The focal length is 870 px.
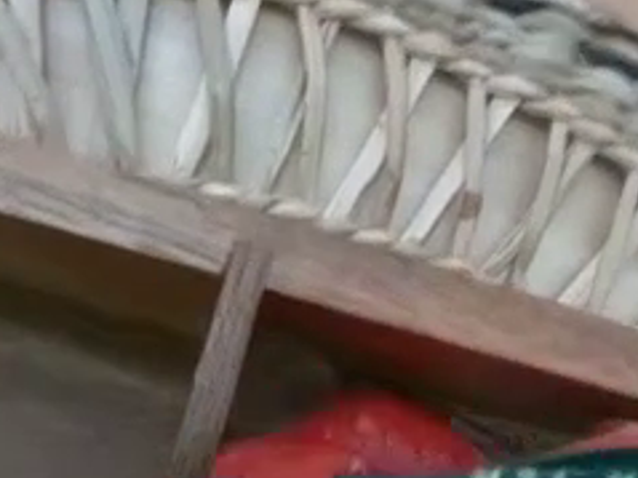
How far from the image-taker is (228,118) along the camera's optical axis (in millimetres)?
151

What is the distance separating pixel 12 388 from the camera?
0.129 meters

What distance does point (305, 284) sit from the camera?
4.22 inches

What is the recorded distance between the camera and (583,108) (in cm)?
16.2

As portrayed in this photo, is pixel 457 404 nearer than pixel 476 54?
Yes

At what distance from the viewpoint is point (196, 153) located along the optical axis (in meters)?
0.149

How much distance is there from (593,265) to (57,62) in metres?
0.099

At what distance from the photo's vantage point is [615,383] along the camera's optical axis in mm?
109

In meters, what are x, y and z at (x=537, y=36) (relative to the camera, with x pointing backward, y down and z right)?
(-0.166, -0.038, 0.042)

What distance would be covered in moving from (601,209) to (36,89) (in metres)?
0.100

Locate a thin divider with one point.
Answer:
[222,369]

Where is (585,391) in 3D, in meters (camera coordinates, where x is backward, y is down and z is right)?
(-0.111, 0.020, 0.036)

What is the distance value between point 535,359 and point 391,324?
0.019 m

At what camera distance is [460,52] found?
16.2 centimetres

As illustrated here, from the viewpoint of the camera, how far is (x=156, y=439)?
13.0 cm

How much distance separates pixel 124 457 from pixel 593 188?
0.314 feet

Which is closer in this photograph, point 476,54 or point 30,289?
point 30,289

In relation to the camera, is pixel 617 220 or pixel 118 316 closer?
pixel 118 316
